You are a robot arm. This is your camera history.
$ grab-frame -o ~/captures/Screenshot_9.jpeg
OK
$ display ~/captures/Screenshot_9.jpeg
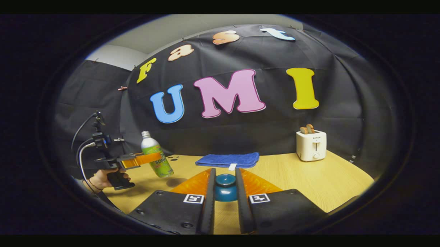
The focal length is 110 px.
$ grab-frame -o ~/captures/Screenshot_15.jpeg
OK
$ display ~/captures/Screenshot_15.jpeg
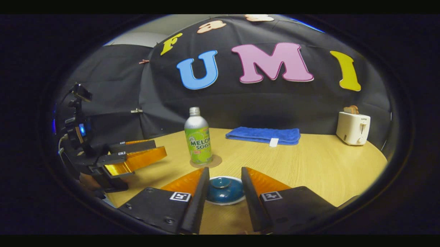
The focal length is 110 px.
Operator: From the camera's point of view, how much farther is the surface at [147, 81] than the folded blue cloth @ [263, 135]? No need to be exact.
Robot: Approx. 181 mm
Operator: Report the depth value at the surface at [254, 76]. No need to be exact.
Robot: Approx. 455 mm
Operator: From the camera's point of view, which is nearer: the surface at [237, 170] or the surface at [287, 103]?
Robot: The surface at [237, 170]
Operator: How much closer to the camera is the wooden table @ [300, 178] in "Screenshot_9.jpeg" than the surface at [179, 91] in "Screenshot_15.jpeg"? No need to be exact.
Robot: 525 mm
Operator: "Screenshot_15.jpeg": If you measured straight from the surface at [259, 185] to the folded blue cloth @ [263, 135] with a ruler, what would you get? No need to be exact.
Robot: Approx. 403 mm
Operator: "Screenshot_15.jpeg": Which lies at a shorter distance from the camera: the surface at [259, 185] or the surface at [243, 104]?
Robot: The surface at [259, 185]
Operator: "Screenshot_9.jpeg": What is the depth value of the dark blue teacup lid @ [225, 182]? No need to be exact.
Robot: Approx. 105 mm
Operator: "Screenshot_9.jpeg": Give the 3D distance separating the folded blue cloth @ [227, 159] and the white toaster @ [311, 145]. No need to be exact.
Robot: Approx. 426 mm
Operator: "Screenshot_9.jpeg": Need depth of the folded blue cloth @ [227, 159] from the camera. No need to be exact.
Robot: Approx. 554 mm
